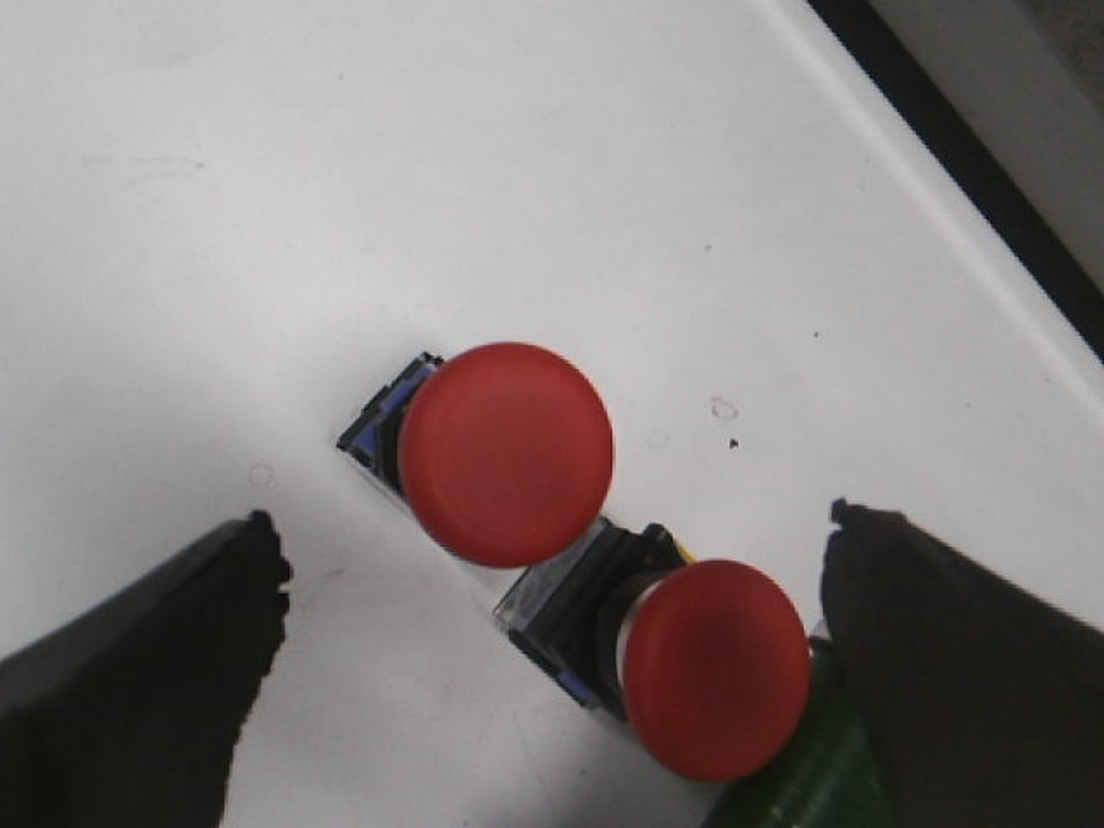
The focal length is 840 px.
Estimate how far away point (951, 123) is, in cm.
28.0
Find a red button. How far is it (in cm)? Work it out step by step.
Location: (508, 435)
Endpoints: (506, 344), (506, 566)
Span in pixels = 566 - 344 = 222 px
Actual span ≈ 3.8 cm
Depth = focal length × actual span / span in pixels = 840 × 3.8 / 222 = 14.4 cm
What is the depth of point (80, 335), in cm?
19.0
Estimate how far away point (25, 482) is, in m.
0.183
